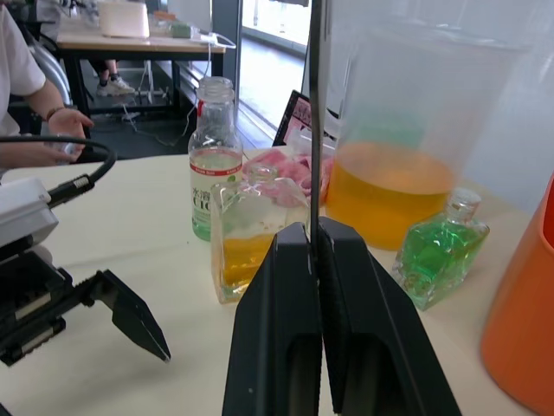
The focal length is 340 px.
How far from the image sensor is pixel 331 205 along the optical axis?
1.673 feet

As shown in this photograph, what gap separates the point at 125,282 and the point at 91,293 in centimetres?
14.1

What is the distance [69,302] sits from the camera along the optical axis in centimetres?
21.9

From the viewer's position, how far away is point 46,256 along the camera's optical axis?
21.7cm

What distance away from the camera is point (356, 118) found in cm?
44.5

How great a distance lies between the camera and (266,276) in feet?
0.23

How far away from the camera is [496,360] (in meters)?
0.30

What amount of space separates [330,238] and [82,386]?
0.29 m

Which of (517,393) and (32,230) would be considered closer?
(32,230)

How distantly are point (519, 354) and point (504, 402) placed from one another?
5.4 centimetres

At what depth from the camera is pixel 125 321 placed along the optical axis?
23.8 cm

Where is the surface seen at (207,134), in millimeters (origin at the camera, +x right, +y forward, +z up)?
(-77, 385, 81)

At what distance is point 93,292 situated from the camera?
0.23 meters

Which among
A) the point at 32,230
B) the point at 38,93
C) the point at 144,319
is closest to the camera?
the point at 32,230

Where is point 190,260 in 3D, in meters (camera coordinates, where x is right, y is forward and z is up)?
(-0.101, 0.408, -0.064)

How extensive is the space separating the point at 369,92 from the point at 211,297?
1.008ft

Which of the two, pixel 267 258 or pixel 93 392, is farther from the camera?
pixel 93 392

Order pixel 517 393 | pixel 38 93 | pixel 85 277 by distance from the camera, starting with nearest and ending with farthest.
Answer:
1. pixel 517 393
2. pixel 85 277
3. pixel 38 93

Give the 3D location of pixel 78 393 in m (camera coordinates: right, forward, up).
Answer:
(-0.154, 0.264, -0.146)

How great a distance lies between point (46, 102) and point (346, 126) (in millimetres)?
1000

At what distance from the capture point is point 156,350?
23.9cm

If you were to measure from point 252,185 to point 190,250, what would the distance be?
0.14 metres

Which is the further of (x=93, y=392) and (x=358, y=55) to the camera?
(x=358, y=55)
